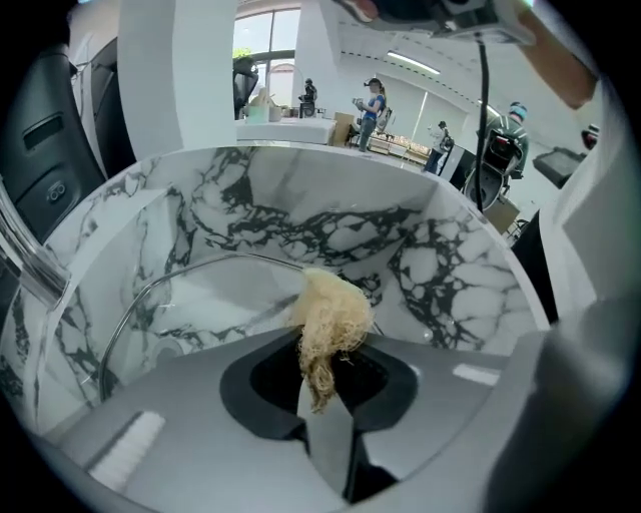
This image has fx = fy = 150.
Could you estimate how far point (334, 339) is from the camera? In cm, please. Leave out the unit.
8.3

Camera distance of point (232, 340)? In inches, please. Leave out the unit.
6.2

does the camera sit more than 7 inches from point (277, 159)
No

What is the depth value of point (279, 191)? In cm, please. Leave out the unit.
15.8

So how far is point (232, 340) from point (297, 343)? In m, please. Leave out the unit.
0.124

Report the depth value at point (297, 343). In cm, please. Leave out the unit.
9.0

